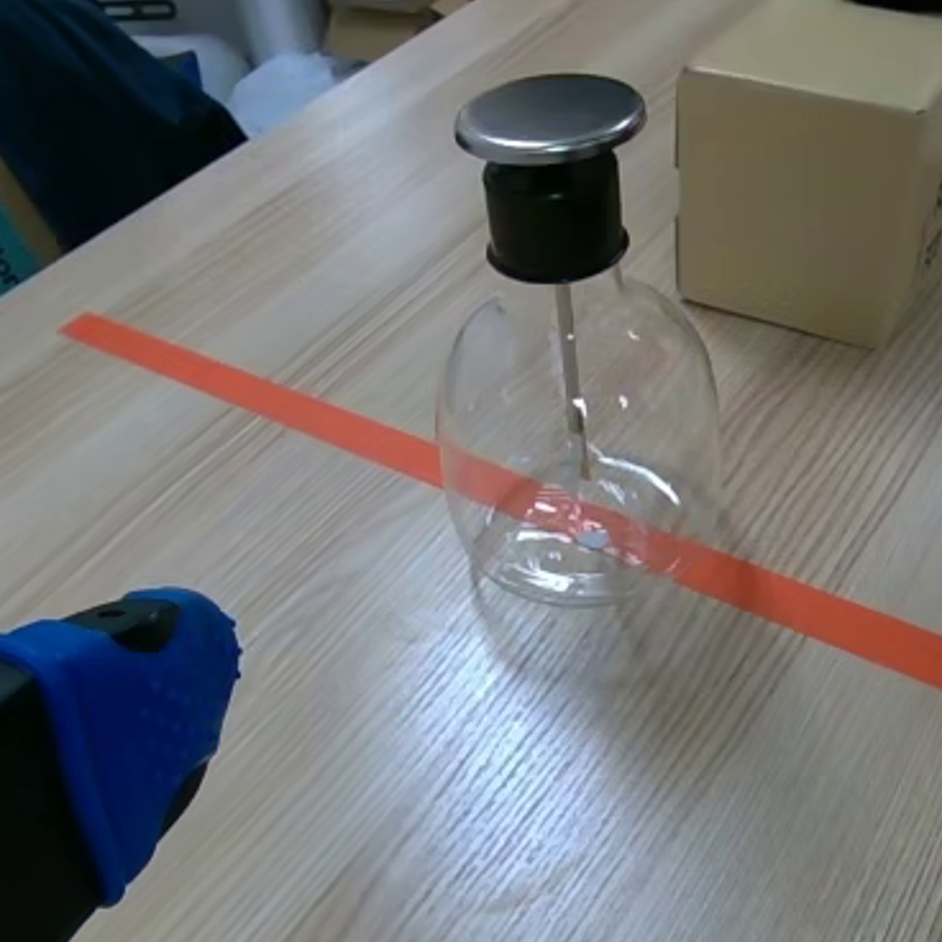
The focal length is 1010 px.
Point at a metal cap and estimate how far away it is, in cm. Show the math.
Location: (538, 121)
Edges: (456, 120), (643, 120)
Size in pixels = 643 - 456 = 187 px
True size ≈ 4.8 cm
Depth = focal length * true size / size in pixels = 1010 * 4.8 / 187 = 25.9 cm
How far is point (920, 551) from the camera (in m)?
0.347
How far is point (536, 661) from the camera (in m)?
0.334
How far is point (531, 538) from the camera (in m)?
0.320
